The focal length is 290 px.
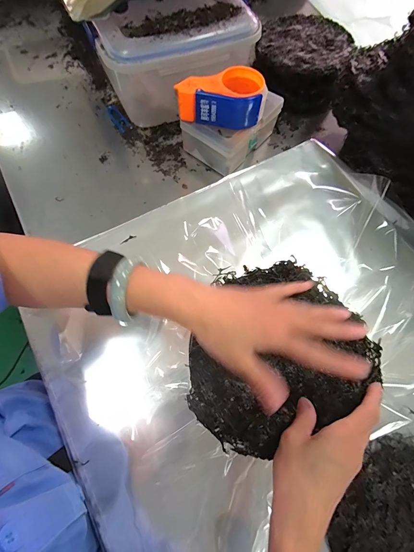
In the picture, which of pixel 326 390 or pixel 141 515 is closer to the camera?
pixel 326 390

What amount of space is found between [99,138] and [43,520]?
2.051 feet

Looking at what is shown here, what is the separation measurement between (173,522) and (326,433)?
1.276 feet

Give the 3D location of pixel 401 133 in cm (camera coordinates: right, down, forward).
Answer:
(33.2, -24.4, 48.9)

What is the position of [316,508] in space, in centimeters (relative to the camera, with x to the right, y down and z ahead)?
(8.7, 18.6, 22.9)

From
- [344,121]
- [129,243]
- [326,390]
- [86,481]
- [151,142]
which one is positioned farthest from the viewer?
[151,142]

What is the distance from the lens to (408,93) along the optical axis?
447mm

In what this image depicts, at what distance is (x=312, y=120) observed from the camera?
0.67 m

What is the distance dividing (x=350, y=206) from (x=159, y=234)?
0.34 m

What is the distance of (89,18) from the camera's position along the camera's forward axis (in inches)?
18.89

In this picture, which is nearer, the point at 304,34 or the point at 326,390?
the point at 326,390

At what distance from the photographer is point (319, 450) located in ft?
0.82

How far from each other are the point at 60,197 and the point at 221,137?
326mm

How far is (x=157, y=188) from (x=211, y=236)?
0.19 meters

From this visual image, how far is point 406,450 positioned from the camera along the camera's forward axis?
373mm

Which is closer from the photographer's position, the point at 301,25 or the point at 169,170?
the point at 169,170

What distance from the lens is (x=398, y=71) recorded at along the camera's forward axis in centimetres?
45.0

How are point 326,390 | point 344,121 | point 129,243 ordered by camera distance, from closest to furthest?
point 326,390 → point 129,243 → point 344,121

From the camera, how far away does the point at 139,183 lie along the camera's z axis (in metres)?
0.57

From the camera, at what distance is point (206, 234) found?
0.46 metres

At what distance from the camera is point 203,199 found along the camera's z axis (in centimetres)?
51.9

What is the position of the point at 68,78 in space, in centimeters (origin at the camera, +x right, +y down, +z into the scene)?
(-33.2, -47.2, 68.6)

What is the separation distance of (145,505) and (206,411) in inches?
13.68
